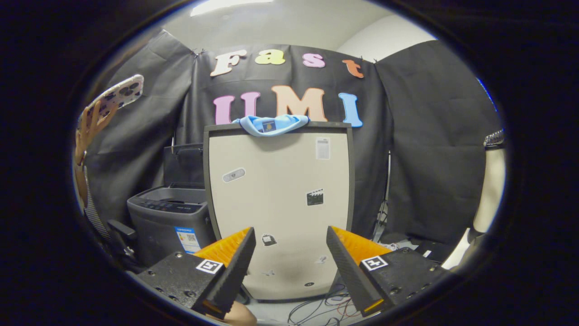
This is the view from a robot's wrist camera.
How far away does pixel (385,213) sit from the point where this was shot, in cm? About 104 cm.
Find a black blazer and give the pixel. Black blazer not visible.
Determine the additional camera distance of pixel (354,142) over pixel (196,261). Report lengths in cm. About 82 cm.
